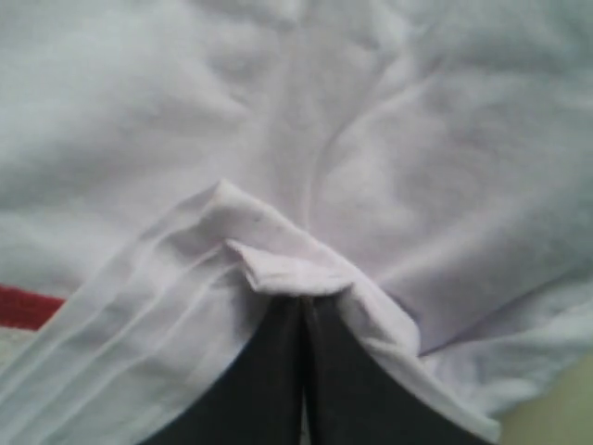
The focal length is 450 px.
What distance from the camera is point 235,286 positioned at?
0.129 meters

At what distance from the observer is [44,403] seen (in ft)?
0.406

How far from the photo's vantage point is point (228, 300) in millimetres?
128

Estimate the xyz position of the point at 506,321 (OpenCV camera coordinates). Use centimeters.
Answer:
(6.2, 3.5, 13.6)

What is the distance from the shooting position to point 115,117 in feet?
0.447

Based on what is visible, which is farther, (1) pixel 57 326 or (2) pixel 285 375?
(1) pixel 57 326

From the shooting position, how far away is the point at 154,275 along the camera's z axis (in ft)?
0.415

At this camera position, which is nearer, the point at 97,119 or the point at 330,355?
the point at 330,355

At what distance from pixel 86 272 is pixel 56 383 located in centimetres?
3.0

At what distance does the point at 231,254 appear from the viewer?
0.427 ft

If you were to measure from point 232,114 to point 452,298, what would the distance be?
87mm

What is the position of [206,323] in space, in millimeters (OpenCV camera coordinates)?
(-24, 33, 126)

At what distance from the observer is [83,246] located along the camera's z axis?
130 millimetres

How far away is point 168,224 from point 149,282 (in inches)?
0.66

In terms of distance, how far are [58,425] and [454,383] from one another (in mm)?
109

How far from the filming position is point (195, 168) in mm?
140
